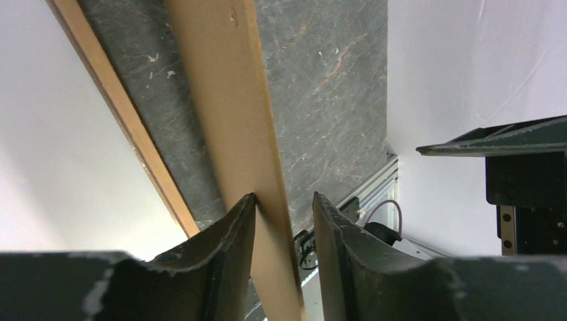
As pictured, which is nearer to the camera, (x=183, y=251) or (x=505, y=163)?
(x=183, y=251)

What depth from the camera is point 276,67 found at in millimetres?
440

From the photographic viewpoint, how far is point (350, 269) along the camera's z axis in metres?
0.066

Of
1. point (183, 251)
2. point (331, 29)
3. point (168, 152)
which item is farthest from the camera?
point (331, 29)

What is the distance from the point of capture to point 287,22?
43.2cm

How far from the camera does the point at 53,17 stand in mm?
252

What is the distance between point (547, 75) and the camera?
516 mm

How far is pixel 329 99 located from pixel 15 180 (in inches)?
17.97

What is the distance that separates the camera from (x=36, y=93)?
256 millimetres

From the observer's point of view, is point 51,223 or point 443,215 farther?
point 443,215

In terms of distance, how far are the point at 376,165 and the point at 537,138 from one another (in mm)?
583

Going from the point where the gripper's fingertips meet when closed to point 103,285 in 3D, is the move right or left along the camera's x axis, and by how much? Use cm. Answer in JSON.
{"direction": "left", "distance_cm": 1.8}

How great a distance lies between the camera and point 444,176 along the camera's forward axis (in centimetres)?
74.6

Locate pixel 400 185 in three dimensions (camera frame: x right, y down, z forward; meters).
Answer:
(0.331, 0.070, 0.857)

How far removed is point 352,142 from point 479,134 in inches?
17.34

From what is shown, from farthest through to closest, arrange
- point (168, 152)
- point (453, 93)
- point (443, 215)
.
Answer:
point (443, 215), point (453, 93), point (168, 152)

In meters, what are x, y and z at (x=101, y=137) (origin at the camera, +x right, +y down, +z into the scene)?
(-0.194, -0.025, 0.300)

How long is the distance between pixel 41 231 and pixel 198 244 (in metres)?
0.299

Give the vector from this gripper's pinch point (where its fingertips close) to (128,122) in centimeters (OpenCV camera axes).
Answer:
(-15.5, -5.7, 13.3)

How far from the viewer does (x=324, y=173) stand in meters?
0.594

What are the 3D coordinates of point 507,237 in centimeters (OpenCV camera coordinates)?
(16.9, 5.8, 22.1)

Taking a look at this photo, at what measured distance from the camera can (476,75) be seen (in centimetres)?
59.2

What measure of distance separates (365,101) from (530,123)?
0.464m

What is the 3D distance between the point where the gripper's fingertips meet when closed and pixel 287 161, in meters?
0.358

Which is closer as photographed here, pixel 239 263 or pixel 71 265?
pixel 71 265

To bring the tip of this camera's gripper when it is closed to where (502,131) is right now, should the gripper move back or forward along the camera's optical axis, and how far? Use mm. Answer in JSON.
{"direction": "forward", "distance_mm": 40}

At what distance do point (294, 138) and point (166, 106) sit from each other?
227 millimetres
